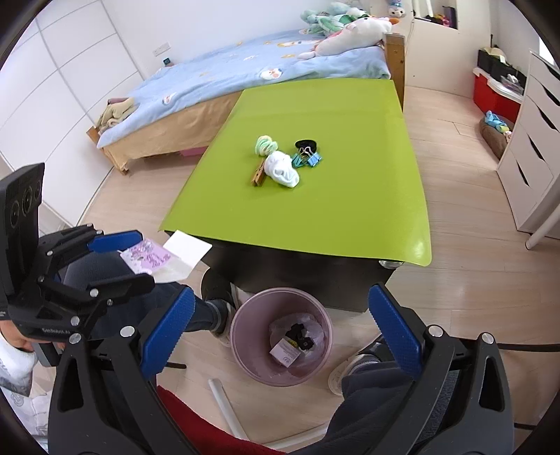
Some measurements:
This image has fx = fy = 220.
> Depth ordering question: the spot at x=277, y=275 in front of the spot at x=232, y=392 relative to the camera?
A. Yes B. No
A
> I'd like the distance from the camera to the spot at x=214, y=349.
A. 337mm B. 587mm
B
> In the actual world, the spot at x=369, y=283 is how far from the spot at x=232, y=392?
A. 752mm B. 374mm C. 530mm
C
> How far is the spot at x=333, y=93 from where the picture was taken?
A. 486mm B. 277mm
A
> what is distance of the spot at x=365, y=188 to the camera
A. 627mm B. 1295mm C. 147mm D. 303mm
D
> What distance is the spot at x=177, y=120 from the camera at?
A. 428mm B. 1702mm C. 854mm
C
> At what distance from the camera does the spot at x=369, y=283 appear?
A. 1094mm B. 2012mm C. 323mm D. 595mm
C
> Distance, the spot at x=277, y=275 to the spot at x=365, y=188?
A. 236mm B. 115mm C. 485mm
A
